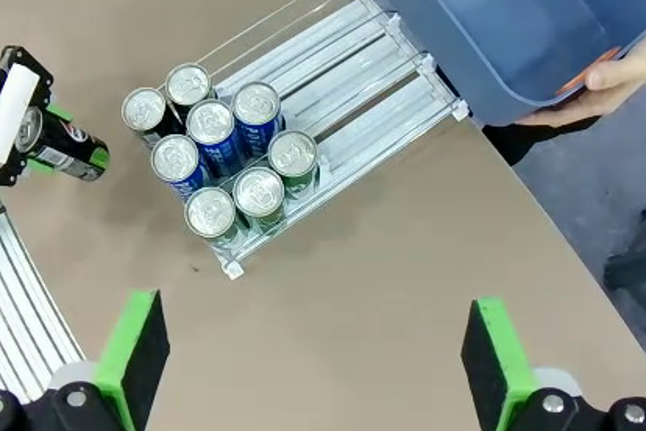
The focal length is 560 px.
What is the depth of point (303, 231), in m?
0.695
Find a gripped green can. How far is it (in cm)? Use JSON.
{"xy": [292, 149], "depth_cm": 57.9}
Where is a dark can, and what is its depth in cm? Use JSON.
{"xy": [49, 138], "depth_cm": 52.5}
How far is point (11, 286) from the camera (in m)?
0.802
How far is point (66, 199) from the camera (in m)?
0.711
